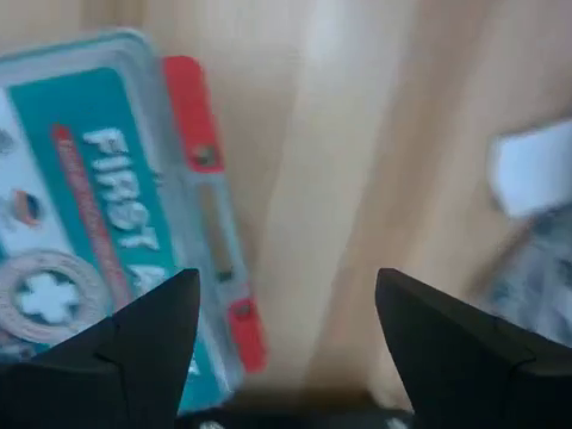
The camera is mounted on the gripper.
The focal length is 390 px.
**How much further along its pointing direction must the tool tip go to reach the level of the small white tag at (x=536, y=167)?
1. 17 cm 2. 29 cm 3. 9 cm 4. 5 cm**
3. 9 cm

**Relative to where the hand is now, is the small white tag at (x=536, y=167) left or right?
1. right 2. left**
1. right

**For the small white tag at (x=536, y=167), give the up-or-down offset from the gripper's boresight in the wrist image. Use centimetres. Round it.**
1 cm up

